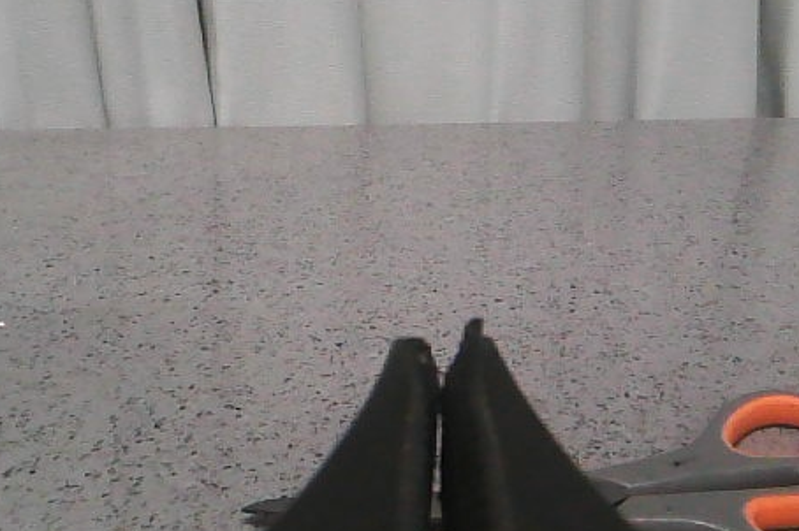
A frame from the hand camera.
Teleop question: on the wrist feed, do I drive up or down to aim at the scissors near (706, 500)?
Down.

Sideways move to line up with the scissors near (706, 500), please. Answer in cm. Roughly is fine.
Right by 7 cm.

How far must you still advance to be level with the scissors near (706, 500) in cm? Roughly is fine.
Around 9 cm.

